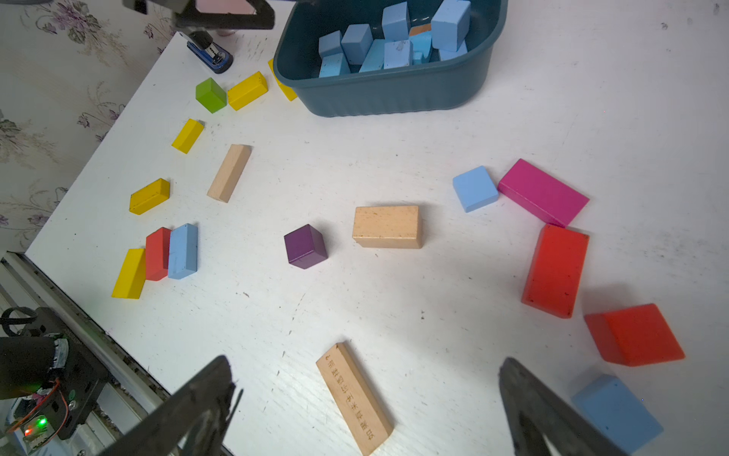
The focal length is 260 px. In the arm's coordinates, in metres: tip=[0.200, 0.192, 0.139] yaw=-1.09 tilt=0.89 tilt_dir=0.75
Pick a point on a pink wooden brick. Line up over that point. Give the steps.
Pink wooden brick: pixel (542, 192)
Going straight down, the gripper lands at: (415, 354)
Error right in the picture ≈ 0.113 m
Error up in the picture ≈ 0.117 m
Picture right, in the arm's axes = (cos(yaw), sin(yaw)) = (cos(-1.09), sin(-1.09)) = (0.462, -0.887)
Picture up, in the arm's axes = (-sin(yaw), cos(yaw)) = (0.887, 0.462)
Move = error right × picture right + error up × picture up = 0.113 × (0.462, -0.887) + 0.117 × (0.887, 0.462) = (0.156, -0.046) m
New position = tip + move = (0.200, 0.192) + (0.156, -0.046) = (0.356, 0.146) m
Distance to move = √(0.156² + (-0.046)²) = 0.163 m
Lined up before the move (within 0.02 m)? 0.163 ≥ 0.02, so no
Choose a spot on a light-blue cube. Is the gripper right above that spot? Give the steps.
Light-blue cube: pixel (474, 187)
Going straight down, the gripper lands at: (415, 354)
Error right in the picture ≈ 0.063 m
Error up in the picture ≈ 0.130 m
Picture right, in the arm's axes = (cos(yaw), sin(yaw)) = (cos(-1.09), sin(-1.09)) = (0.462, -0.887)
Picture up, in the arm's axes = (-sin(yaw), cos(yaw)) = (0.887, 0.462)
Move = error right × picture right + error up × picture up = 0.063 × (0.462, -0.887) + 0.130 × (0.887, 0.462) = (0.144, 0.004) m
New position = tip + move = (0.200, 0.192) + (0.144, 0.004) = (0.344, 0.196) m
Distance to move = √(0.144² + 0.004²) = 0.144 m
Lined up (within 0.02 m)? 0.144 ≥ 0.02, so no
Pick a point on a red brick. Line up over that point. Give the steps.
Red brick: pixel (158, 253)
Going straight down, the gripper lands at: (415, 354)
Error right in the picture ≈ -0.318 m
Error up in the picture ≈ 0.102 m
Picture right, in the arm's axes = (cos(yaw), sin(yaw)) = (cos(-1.09), sin(-1.09)) = (0.462, -0.887)
Picture up, in the arm's axes = (-sin(yaw), cos(yaw)) = (0.887, 0.462)
Move = error right × picture right + error up × picture up = -0.318 × (0.462, -0.887) + 0.102 × (0.887, 0.462) = (-0.056, 0.329) m
New position = tip + move = (0.200, 0.192) + (-0.056, 0.329) = (0.144, 0.521) m
Distance to move = √((-0.056)² + 0.329²) = 0.334 m
Lined up before the move (within 0.02 m)? 0.334 ≥ 0.02, so no
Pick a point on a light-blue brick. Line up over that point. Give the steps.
Light-blue brick: pixel (182, 250)
Going straight down, the gripper lands at: (415, 354)
Error right in the picture ≈ -0.274 m
Error up in the picture ≈ 0.101 m
Picture right, in the arm's axes = (cos(yaw), sin(yaw)) = (cos(-1.09), sin(-1.09)) = (0.462, -0.887)
Picture up, in the arm's axes = (-sin(yaw), cos(yaw)) = (0.887, 0.462)
Move = error right × picture right + error up × picture up = -0.274 × (0.462, -0.887) + 0.101 × (0.887, 0.462) = (-0.037, 0.290) m
New position = tip + move = (0.200, 0.192) + (-0.037, 0.290) = (0.163, 0.482) m
Distance to move = √((-0.037)² + 0.290²) = 0.292 m
Lined up before the move (within 0.02 m)? 0.292 ≥ 0.02, so no
